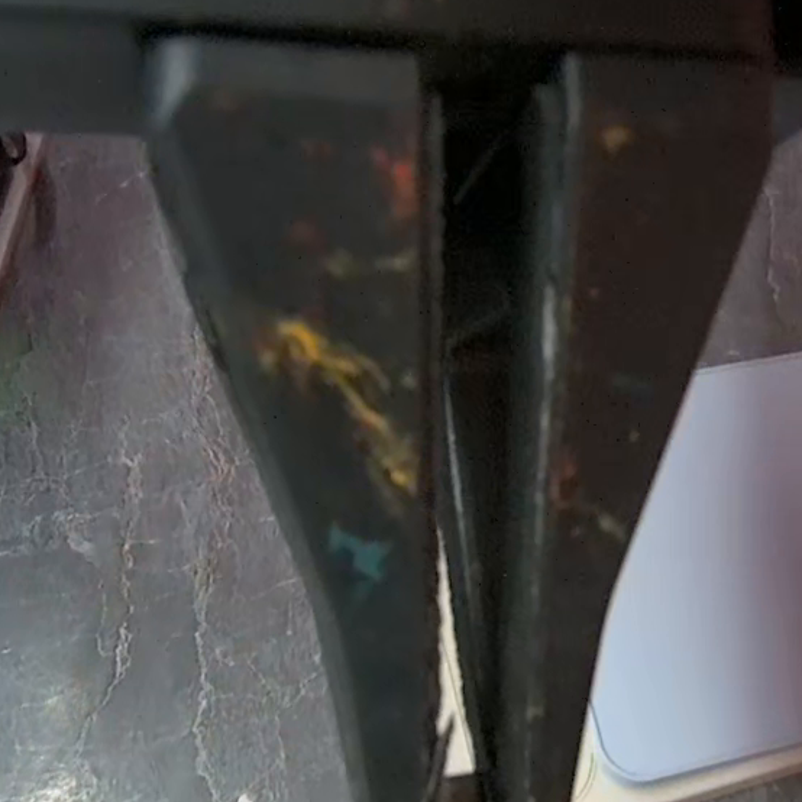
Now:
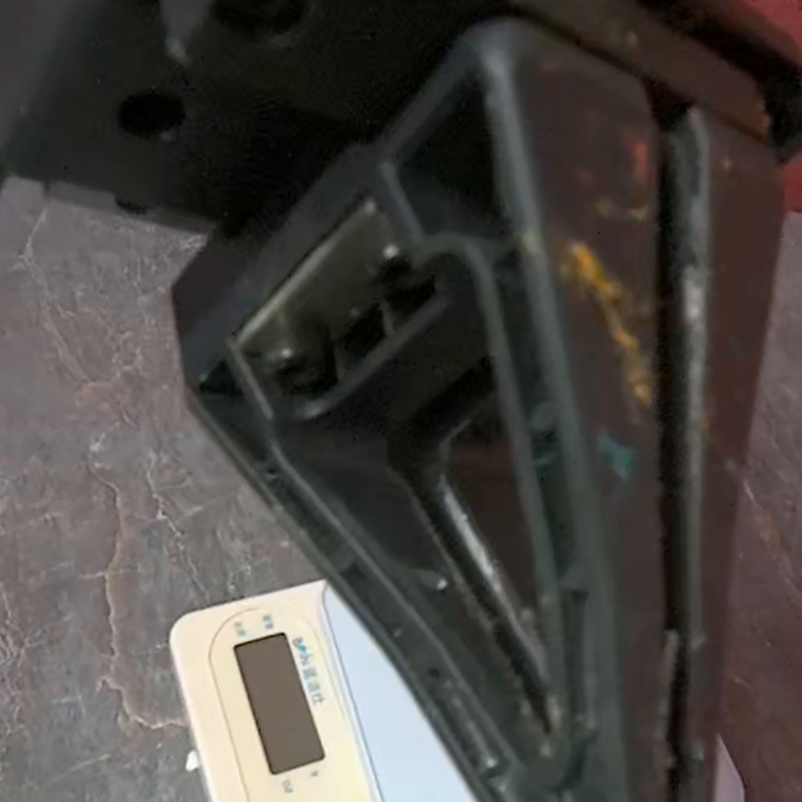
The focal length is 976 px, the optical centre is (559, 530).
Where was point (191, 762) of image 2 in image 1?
hidden
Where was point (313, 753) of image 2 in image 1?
hidden
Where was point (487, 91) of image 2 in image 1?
moved
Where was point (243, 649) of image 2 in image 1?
hidden
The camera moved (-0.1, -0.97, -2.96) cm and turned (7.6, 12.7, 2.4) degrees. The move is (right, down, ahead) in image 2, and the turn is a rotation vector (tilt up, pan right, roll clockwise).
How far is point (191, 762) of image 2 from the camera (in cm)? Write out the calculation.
In image 1: hidden, so can't triangulate
Estimated depth ≈ 33.5 cm
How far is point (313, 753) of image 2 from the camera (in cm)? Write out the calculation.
In image 1: hidden, so can't triangulate
Estimated depth ≈ 32.7 cm
